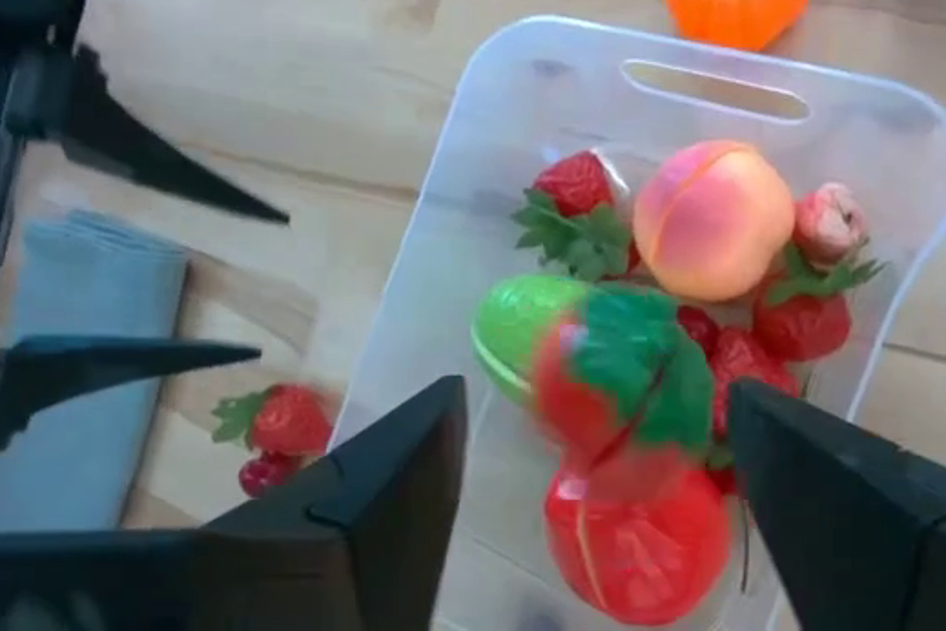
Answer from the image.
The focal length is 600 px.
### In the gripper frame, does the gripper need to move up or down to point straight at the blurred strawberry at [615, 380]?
Down

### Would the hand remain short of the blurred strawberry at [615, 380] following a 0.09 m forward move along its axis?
No

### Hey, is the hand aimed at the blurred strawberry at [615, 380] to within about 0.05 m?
Yes

